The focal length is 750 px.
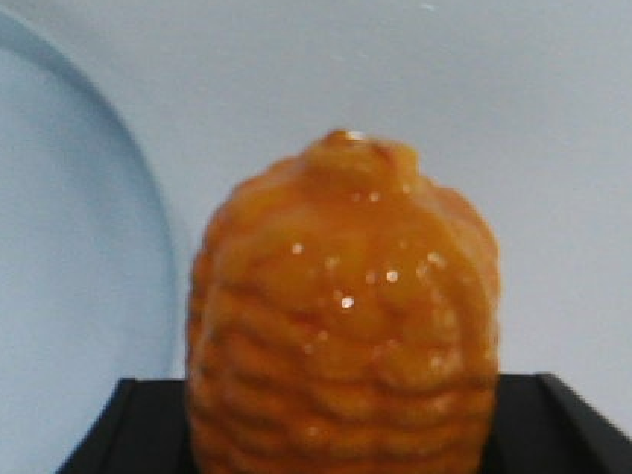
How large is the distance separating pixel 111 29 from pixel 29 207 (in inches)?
2.43

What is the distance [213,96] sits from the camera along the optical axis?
0.235 meters

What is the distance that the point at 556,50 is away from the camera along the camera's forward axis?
229mm

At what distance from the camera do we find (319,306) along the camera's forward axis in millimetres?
83

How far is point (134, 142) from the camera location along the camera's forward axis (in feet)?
0.770

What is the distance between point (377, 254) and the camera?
3.31 inches

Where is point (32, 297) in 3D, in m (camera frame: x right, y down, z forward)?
(-0.090, 0.019, 0.241)

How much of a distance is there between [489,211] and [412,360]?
0.155 meters

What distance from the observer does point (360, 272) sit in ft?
0.273

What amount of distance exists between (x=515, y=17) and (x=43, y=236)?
0.533 ft

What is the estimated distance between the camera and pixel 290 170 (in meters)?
0.093

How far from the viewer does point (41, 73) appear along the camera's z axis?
0.773 feet

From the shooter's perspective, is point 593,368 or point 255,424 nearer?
point 255,424

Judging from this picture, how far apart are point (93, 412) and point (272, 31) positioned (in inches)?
5.25

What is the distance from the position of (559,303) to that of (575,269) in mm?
11

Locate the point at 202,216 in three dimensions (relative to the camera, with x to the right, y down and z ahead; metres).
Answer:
(-0.036, -0.006, 0.237)

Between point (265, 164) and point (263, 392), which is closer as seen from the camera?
point (263, 392)

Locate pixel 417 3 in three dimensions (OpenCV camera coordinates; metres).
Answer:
(0.031, -0.072, 0.230)

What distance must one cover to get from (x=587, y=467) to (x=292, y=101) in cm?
16.6

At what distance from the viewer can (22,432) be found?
243 mm

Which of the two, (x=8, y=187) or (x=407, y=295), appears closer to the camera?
(x=407, y=295)
